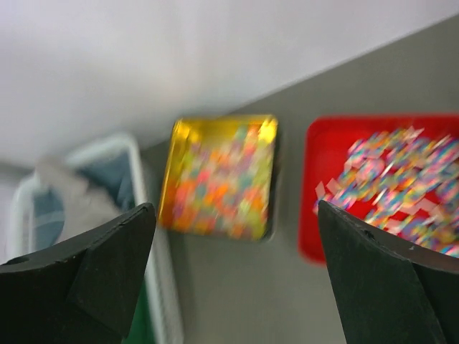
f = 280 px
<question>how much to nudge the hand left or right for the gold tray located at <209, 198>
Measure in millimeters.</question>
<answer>left 39</answer>
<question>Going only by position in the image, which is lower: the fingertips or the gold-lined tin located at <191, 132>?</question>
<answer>the fingertips</answer>
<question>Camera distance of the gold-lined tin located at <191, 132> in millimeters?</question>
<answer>477</answer>
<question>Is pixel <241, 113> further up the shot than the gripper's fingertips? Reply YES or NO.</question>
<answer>YES</answer>
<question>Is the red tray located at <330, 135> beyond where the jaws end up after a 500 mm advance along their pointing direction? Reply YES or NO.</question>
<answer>NO</answer>
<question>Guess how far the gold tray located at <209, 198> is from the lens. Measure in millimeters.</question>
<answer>441</answer>
